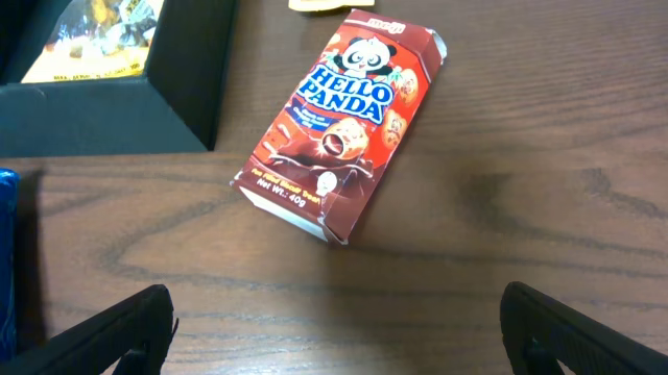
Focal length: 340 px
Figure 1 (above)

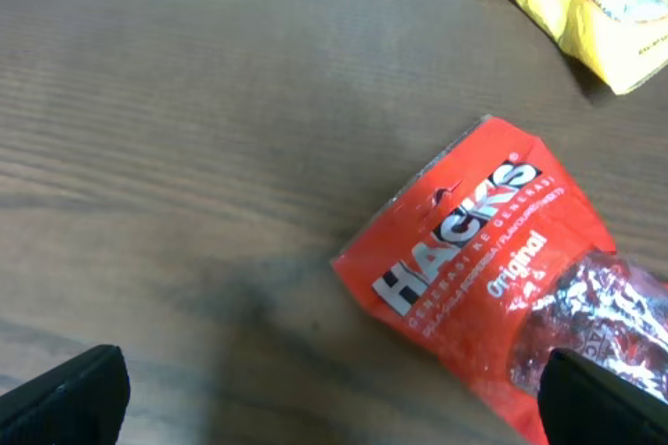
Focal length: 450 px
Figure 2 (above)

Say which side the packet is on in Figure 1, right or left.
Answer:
left
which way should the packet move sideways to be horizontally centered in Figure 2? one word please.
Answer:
left
